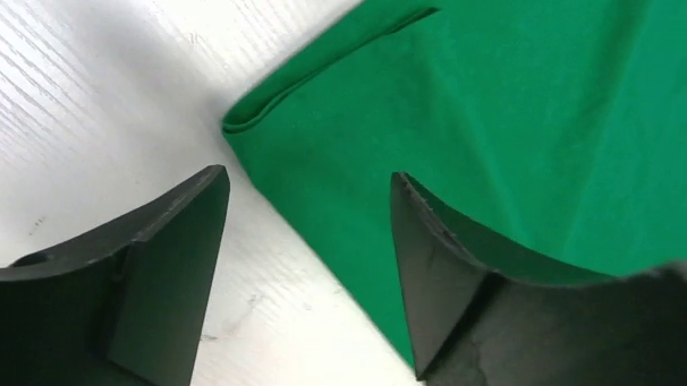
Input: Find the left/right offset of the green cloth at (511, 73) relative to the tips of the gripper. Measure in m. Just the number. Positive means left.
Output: -0.107
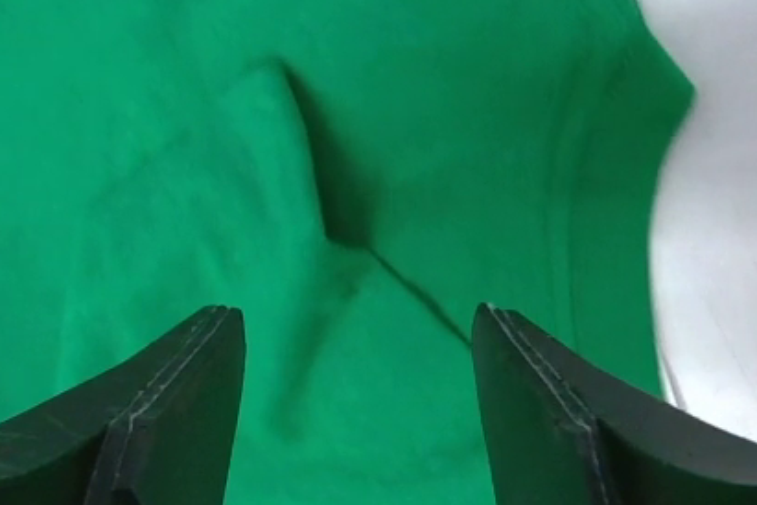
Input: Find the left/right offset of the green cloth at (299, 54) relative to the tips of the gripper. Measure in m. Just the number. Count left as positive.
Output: 0.012
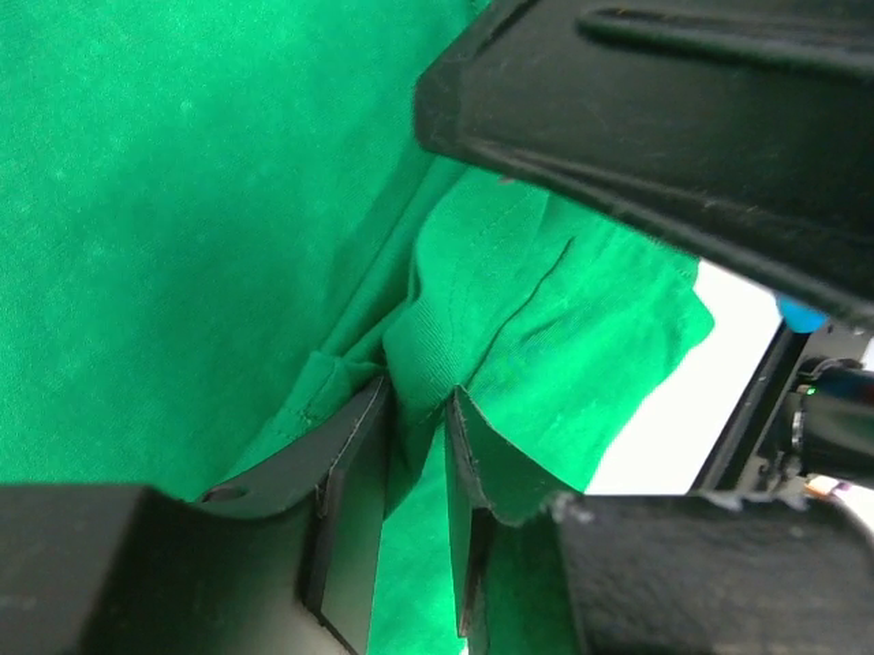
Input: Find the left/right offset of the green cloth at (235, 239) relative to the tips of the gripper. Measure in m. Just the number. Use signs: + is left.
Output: 0.045
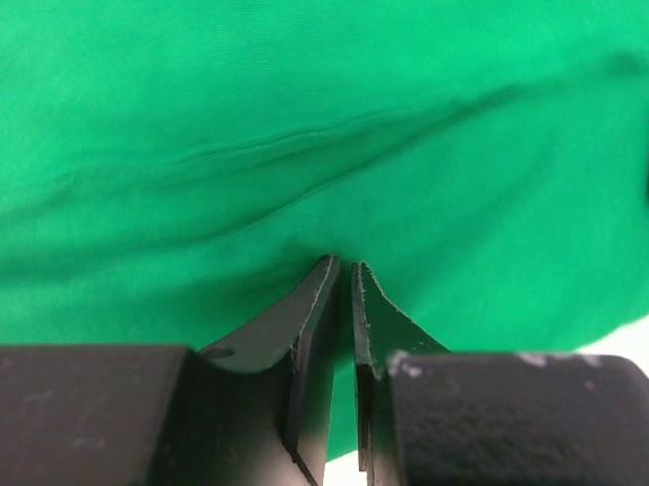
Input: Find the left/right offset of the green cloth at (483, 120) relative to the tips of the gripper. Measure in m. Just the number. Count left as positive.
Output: -0.048
